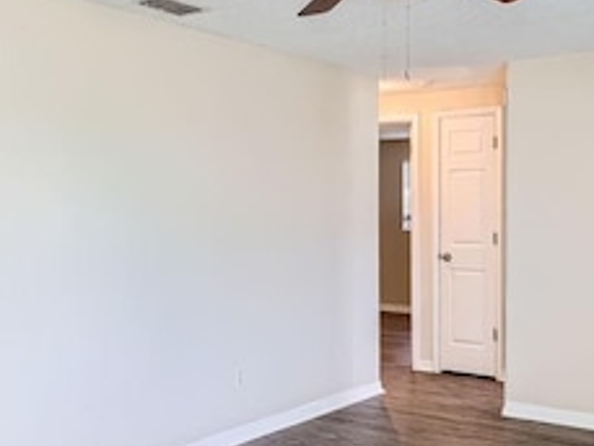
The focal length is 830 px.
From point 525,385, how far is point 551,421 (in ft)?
0.87

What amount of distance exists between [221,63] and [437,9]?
1267 mm

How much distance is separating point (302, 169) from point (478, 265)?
2.08 metres

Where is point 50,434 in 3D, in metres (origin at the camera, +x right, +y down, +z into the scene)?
(-1.13, 0.96, 3.72)

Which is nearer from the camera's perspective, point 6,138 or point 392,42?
point 6,138

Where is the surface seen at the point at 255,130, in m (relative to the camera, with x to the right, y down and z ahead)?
(-0.26, -0.55, 4.94)

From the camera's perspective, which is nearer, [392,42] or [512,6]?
[512,6]

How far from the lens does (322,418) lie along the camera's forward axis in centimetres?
542

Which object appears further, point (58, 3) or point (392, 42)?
point (392, 42)

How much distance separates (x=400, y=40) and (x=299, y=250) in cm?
146

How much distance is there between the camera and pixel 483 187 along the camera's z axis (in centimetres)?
671

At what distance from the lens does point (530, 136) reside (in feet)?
17.9

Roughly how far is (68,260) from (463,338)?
12.9 feet

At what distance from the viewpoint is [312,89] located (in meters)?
5.42

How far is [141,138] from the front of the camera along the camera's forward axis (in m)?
4.15

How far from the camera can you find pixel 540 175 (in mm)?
5434

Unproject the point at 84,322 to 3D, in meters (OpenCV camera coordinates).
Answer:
(-1.02, 0.47, 3.89)

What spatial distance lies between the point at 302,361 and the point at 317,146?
1.40 metres

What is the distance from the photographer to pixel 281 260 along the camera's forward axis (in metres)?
5.18

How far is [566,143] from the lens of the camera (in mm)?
5348

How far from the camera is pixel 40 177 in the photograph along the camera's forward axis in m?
3.64
